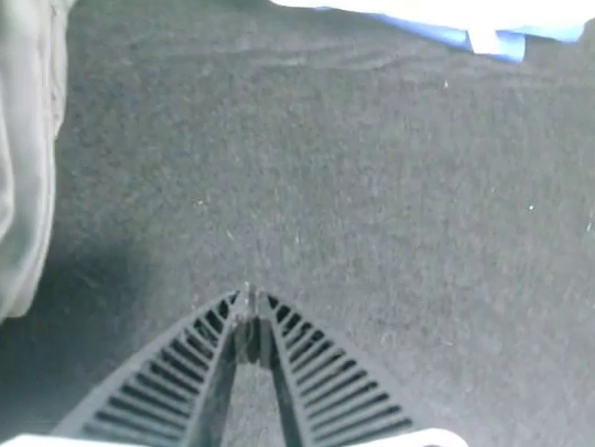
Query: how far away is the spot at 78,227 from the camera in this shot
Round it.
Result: 17 cm
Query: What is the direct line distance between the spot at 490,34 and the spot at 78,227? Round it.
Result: 19 cm
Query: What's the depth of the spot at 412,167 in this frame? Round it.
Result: 21 cm
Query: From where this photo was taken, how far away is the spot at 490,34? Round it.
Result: 23 cm
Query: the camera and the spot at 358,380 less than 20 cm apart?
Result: Yes
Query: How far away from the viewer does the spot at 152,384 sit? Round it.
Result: 9 cm
